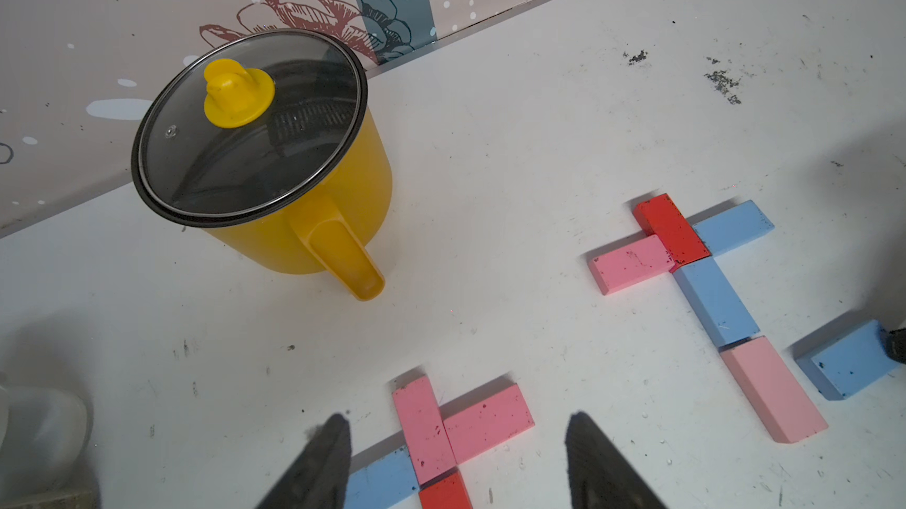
Pointing the fingers straight at the lidded yellow pot located at column 291, row 204 calls for a shift of 10 cm to the left and 0 cm up.
